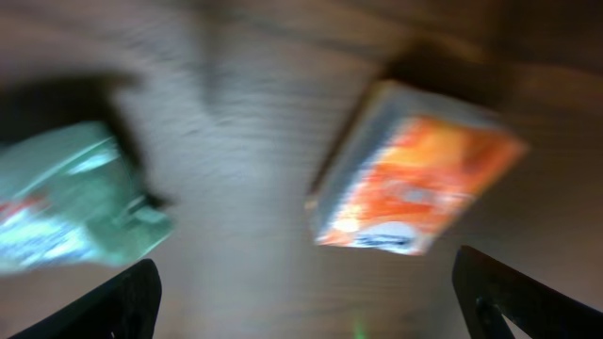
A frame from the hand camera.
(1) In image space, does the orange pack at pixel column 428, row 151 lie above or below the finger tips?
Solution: above
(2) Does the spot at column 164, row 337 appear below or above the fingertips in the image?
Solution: below
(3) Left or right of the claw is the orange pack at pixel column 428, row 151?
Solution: right
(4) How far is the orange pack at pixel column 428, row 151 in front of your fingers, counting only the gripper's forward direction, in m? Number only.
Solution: 0.025
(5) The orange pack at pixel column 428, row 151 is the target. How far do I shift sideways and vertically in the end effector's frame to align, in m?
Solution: 0.044 to the right and 0.034 up
